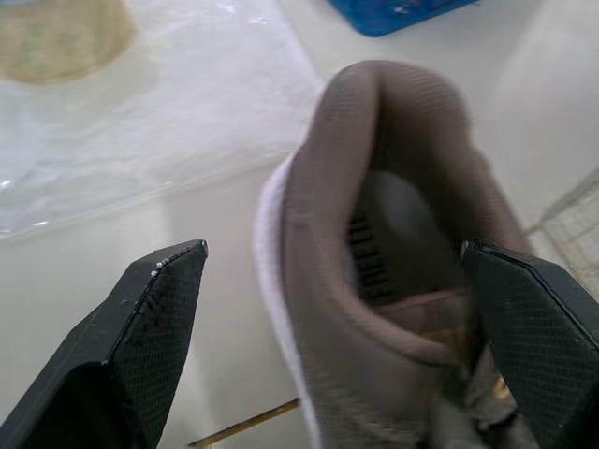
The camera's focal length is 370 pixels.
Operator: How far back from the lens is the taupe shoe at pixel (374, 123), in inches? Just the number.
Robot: 4.3
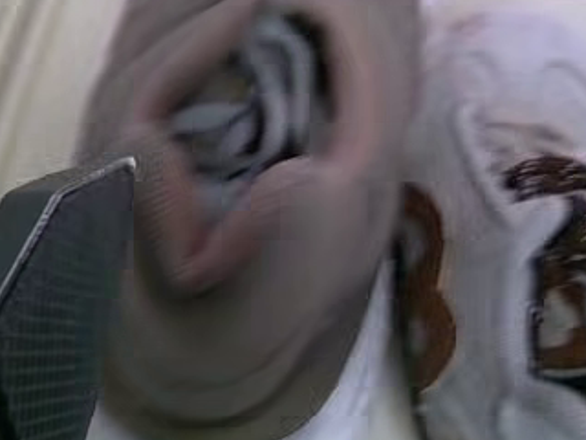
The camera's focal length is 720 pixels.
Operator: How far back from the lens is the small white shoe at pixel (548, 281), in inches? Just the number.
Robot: 5.9
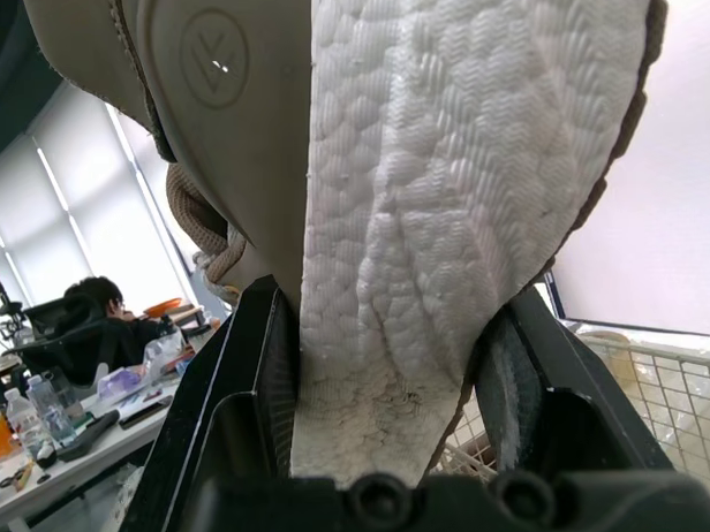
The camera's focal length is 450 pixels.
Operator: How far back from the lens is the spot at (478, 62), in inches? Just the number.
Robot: 2.5
